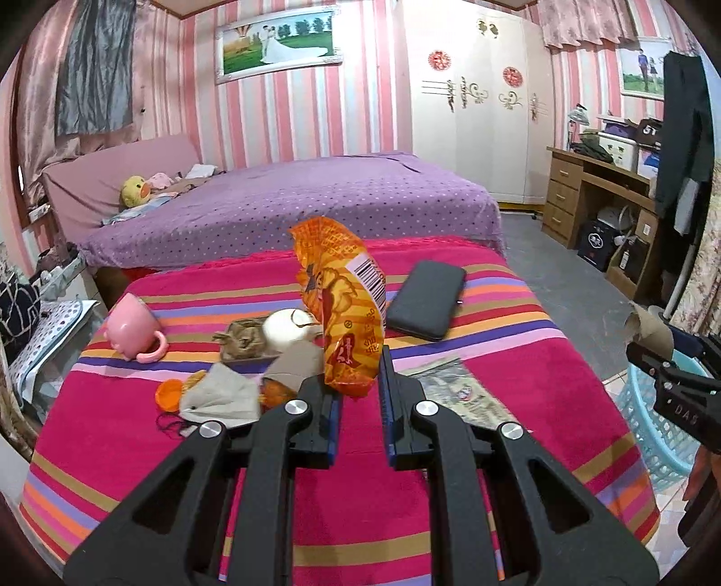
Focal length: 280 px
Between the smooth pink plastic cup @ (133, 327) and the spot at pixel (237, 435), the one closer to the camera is the spot at pixel (237, 435).
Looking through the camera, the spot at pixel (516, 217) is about two hundred twenty-eight centimetres away.
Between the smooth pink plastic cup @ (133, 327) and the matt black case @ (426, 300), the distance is thirty-eight centimetres.
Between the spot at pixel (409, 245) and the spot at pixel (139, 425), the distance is forty-nine centimetres.
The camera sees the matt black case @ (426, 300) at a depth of thirty-five centimetres.
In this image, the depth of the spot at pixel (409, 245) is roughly forty-nine centimetres.
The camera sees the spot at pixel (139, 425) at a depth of twenty centimetres.
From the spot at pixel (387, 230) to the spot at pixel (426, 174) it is forty-nine centimetres.
